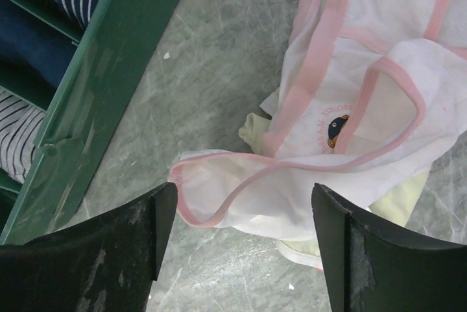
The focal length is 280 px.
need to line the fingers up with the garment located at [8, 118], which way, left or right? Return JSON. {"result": "left"}
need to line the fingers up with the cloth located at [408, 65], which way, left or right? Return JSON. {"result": "right"}
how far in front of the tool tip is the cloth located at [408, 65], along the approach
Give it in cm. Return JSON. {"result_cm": 5.7}
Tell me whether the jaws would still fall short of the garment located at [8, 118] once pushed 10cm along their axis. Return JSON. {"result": false}
